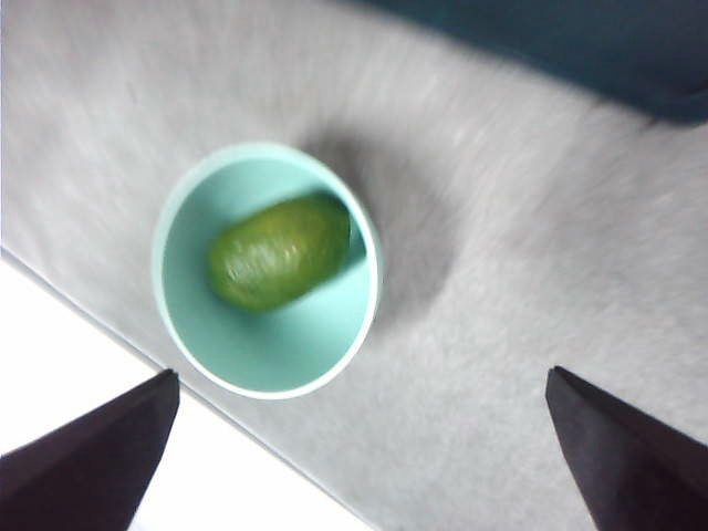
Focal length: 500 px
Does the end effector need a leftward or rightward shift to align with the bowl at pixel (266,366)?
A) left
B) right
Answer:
A)
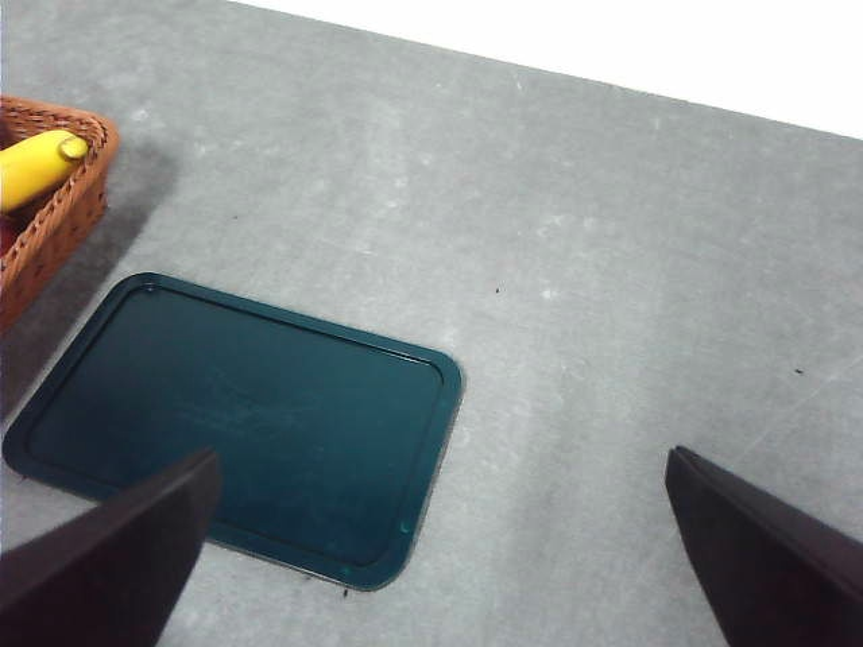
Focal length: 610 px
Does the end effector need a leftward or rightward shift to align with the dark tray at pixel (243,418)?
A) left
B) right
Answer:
A)
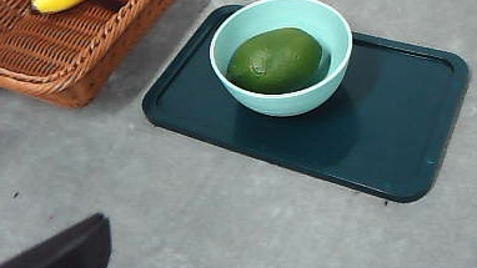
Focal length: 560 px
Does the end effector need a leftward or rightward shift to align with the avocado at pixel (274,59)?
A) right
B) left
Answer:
B)
